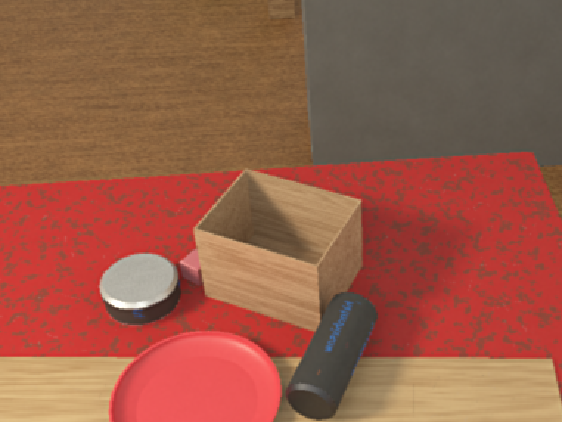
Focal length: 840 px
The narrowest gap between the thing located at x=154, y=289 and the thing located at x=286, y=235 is 1.1 inches.
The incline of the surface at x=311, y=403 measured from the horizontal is 90°.
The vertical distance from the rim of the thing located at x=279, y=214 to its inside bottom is 3.9 inches.
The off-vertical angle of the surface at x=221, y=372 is 90°.
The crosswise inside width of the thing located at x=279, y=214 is 4.3 inches.
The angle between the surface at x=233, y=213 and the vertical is 0°.
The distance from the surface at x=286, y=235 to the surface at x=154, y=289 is 6.9 inches.
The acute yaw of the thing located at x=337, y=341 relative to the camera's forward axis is 26°.
